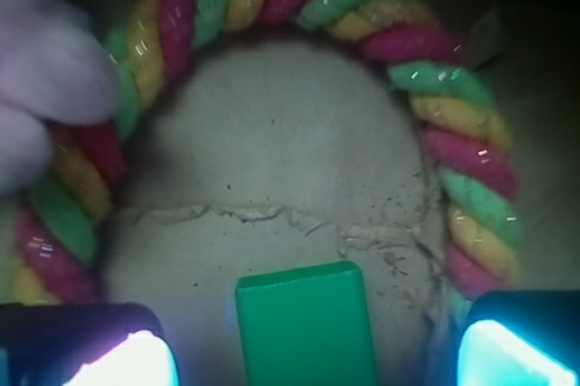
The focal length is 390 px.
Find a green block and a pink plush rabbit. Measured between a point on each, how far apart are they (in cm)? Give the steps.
Green block: pixel (304, 317), depth ≈ 8.8 cm
Pink plush rabbit: pixel (27, 66), depth ≈ 6.2 cm
Difference across the image ≈ 6.8 cm
Depth difference = 8.8 - 6.2 = 2.6 cm
Distance = sqrt(difference across the image^2 + depth difference^2) = sqrt(6.8^2 + 2.6^2) = 7.3 cm
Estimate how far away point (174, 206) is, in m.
0.10
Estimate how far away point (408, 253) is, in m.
0.10
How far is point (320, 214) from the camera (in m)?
0.10
